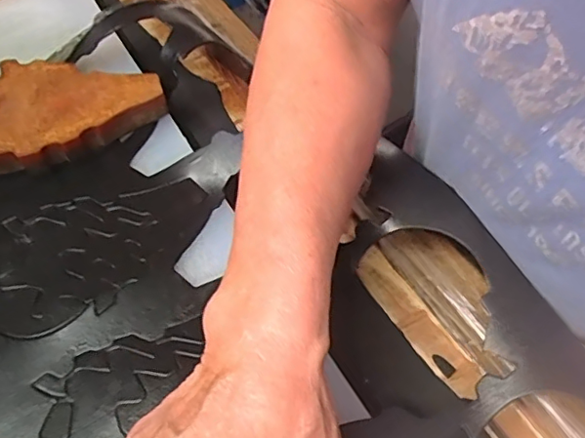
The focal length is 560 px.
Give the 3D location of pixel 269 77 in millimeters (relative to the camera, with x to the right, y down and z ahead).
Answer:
(-13, -80, 319)

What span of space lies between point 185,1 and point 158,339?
37.6cm

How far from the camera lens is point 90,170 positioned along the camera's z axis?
0.424 metres

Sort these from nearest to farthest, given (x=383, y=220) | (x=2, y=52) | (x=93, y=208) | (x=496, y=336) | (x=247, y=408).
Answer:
(x=247, y=408)
(x=496, y=336)
(x=383, y=220)
(x=93, y=208)
(x=2, y=52)

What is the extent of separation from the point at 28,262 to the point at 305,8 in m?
0.246

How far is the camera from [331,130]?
299mm

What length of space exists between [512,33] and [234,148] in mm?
225

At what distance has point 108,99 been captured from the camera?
43.3cm

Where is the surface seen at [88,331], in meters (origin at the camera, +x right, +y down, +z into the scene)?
(-0.125, 0.069, 0.344)

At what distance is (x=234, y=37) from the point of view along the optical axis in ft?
1.743

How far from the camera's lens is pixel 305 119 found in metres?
0.297

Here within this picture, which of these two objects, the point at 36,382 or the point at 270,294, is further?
the point at 36,382

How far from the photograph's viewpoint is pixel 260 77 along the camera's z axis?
32.4cm

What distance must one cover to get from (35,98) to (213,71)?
16.4 cm

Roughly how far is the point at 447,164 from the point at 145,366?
0.215 metres

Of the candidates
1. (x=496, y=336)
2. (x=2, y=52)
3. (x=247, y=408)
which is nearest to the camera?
(x=247, y=408)

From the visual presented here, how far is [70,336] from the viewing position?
343 millimetres

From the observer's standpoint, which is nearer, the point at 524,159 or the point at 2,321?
the point at 524,159

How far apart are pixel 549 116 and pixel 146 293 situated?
250mm

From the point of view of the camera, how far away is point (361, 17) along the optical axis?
0.326 metres

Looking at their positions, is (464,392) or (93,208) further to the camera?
(93,208)

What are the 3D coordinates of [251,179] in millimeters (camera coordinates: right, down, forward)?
(-22, -21, 299)

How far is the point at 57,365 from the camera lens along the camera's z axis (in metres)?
0.335
